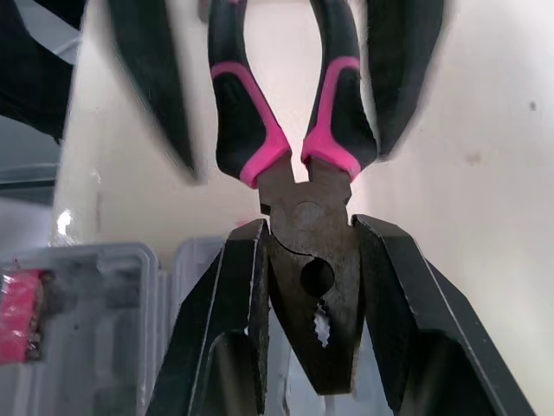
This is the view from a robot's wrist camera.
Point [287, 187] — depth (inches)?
Depth: 3.7 in.
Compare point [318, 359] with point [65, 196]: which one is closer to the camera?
It looks like point [318, 359] is nearer.
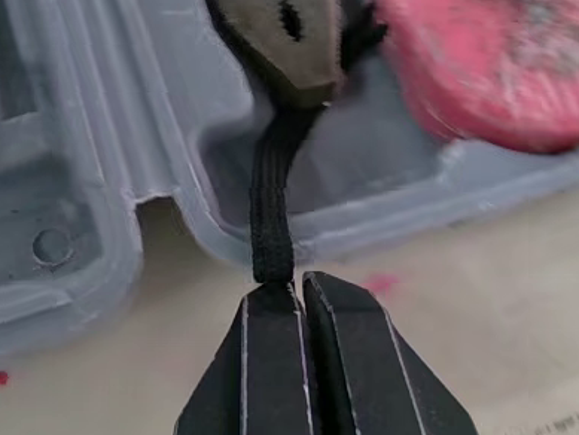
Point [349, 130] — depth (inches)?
Depth: 5.0 in.
